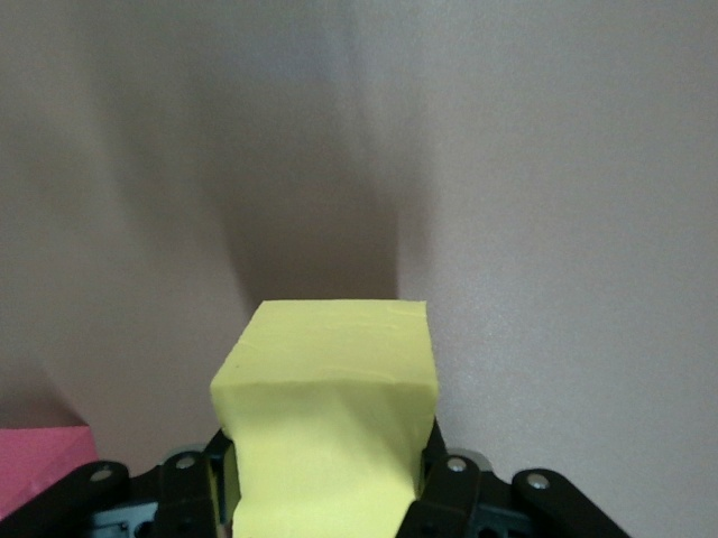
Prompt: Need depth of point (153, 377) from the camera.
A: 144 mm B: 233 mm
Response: B

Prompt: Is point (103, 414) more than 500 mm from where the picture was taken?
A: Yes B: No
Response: B

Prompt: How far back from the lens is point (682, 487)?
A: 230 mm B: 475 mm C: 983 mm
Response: A

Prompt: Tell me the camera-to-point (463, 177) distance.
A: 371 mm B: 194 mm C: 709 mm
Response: B

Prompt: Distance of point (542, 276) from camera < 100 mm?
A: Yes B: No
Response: B

